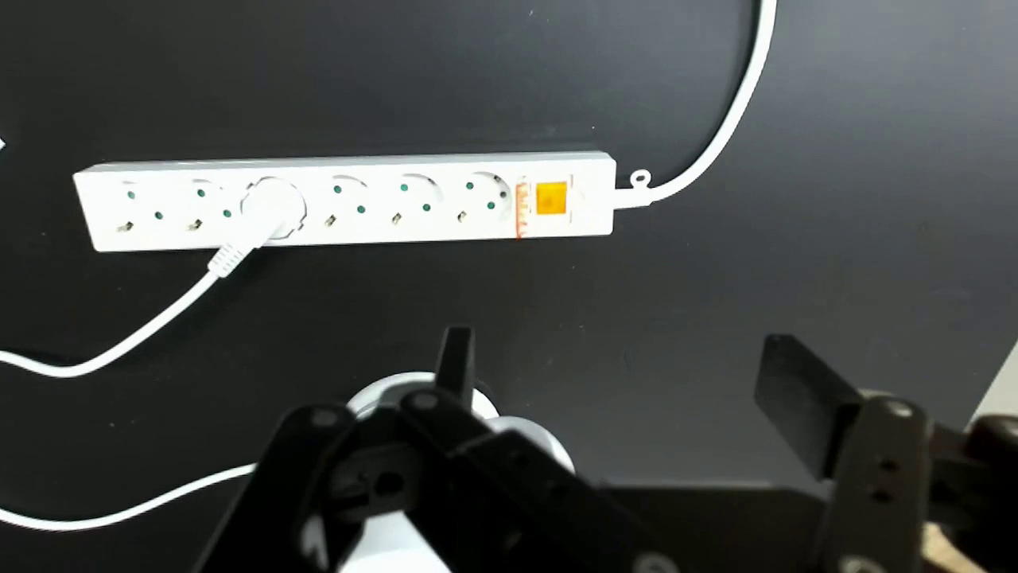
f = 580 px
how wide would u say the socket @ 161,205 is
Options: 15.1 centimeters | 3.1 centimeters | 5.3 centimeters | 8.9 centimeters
5.3 centimeters
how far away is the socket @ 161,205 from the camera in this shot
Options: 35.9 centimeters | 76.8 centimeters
35.9 centimeters
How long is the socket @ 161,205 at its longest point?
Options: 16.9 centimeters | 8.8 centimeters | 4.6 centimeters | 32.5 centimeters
32.5 centimeters
